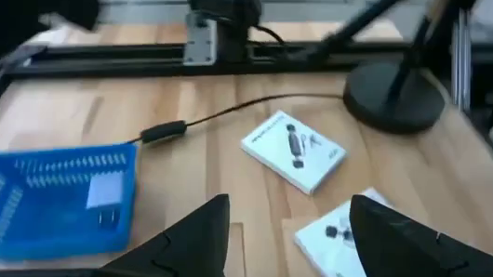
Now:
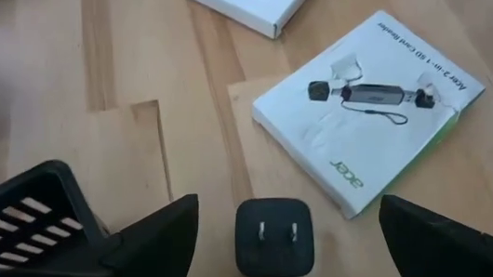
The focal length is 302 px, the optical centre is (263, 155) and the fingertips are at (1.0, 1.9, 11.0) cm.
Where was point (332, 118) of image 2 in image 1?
[337, 248]
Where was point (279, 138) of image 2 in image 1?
[308, 256]
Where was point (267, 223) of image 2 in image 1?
out of view
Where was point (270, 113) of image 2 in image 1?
[304, 241]
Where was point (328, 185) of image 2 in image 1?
out of view
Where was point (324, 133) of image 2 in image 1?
[332, 256]
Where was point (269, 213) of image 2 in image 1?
out of view
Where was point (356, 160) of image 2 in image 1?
[348, 274]
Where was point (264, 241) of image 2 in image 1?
out of view
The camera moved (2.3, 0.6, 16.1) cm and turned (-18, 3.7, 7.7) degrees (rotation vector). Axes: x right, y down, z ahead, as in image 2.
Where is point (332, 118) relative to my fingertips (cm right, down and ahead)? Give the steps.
Match in image 1: (337, 248)
Lens distortion: small
With the camera's turn undone = (337, 248) rotated by (18, -3.7, -7.7) degrees = (319, 141)
Shift in y = 141 − 118 = 23 px
Pixels from centre = 141 − 155 = -14 px
Depth = (focal length × move down − pixels from centre × move ahead) / shift = (302 × 0.6 − (-14) × 16.1) / 23 = (181.2 − (-225.4)) / 23 = 406.6 / 23 = 17.7 cm
Right of the camera = (x − centre x) × depth / focal length = (332 − 263) × 17.7 / 302 = 4.0 cm
Down from the camera = (y − centre y) × depth / focal length = (118 − 155) × 17.7 / 302 = -2.2 cm
Offset = (right, down, depth) − fingertips = (4.0, -2.2, 17.7) − (1.0, 1.9, 11.0) = (3.0, -4.1, 6.7) cm
If I closed now, would that point be between the fingertips? no
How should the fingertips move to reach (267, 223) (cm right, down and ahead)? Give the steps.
Match in image 1: out of view, so can't triangulate
Estimated depth ≈ 12.1 cm
Right of the camera = (x − centre x) × depth / focal length = (267 − 263) × 12.1 / 302 = 0.2 cm
Down from the camera = (y − centre y) × depth / focal length = (223 − 155) × 12.1 / 302 = 2.7 cm
Offset = (right, down, depth) − fingertips = (0.2, 2.7, 12.1) − (1.0, 1.9, 11.0) = (-0.8, 0.8, 1.1) cm
If I closed now, would that point be between the fingertips? maybe
